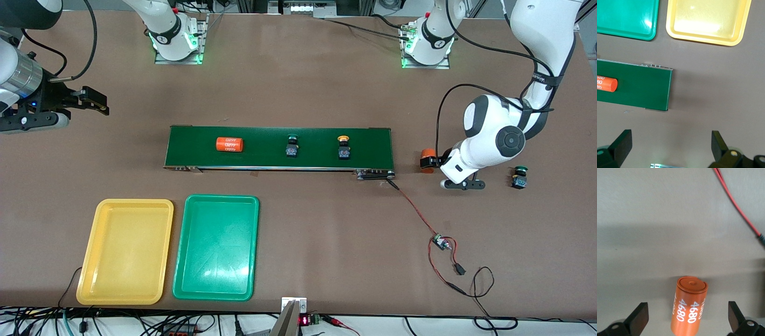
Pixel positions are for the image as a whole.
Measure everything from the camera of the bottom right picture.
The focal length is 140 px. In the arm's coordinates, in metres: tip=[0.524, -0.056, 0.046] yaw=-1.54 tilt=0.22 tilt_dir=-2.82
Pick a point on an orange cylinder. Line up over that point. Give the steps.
Orange cylinder: pixel (688, 306)
Spot straight below the gripper: (688, 296)
Gap right in the image: about 0.000 m
Gap up in the image: about -0.014 m
Image right, in the arm's axes = (cos(yaw), sin(yaw)) = (cos(-1.54), sin(-1.54)) = (0.031, -1.000)
Image up, in the arm's axes = (-sin(yaw), cos(yaw)) = (1.000, 0.031)
Move = gap right * image right + gap up * image up = 0.000 * (0.031, -1.000) + (-0.014) * (1.000, 0.031) = (-0.014, 0.000) m
New position = tip + move = (0.524, -0.056) + (-0.014, 0.000) = (0.510, -0.056) m
Length of the move = sqrt((-0.014)^2 + 0.000^2) = 0.014 m
Lined up already (within 0.02 m)? 0.014 < 0.02, so yes
